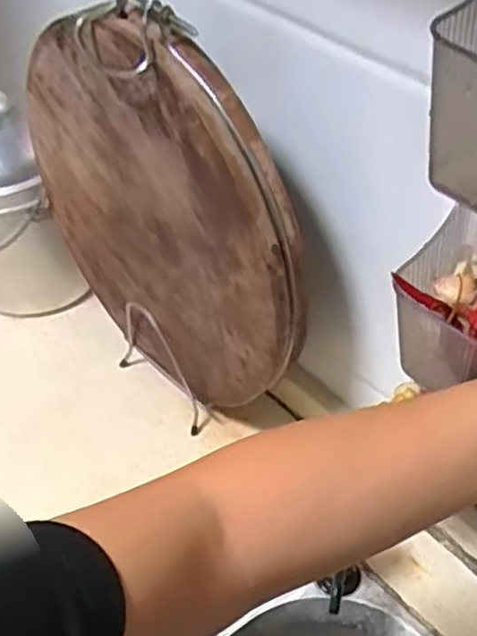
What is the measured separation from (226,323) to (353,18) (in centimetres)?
42.4

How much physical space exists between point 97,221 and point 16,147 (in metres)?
0.20

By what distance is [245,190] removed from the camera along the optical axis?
571mm

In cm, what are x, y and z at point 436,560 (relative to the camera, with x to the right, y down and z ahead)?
(20.7, 25.1, 67.0)

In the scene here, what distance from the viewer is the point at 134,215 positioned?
720mm

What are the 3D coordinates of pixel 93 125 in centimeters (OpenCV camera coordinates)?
(-12.8, -16.3, 68.9)

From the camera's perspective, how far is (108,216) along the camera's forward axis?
751mm

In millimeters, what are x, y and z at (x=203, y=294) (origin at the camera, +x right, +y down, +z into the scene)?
(-33, -17, 716)

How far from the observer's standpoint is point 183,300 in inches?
29.55

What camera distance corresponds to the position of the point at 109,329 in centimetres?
93.5

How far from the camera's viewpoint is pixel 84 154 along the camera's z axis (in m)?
0.77

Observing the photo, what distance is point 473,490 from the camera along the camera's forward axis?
34.6 cm

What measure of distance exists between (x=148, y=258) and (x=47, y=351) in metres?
0.29

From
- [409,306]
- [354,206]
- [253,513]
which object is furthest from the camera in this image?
[354,206]

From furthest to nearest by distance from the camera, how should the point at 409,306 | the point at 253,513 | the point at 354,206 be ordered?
the point at 354,206 > the point at 409,306 > the point at 253,513

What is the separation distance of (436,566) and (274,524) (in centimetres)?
43.1

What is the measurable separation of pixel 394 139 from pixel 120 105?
0.27 metres

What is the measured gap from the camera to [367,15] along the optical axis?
904mm

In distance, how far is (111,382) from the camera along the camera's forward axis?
93.7 cm

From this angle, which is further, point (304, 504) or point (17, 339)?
point (17, 339)

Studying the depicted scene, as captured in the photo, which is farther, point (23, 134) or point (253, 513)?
point (23, 134)

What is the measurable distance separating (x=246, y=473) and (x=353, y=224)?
1.656ft

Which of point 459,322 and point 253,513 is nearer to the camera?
point 253,513
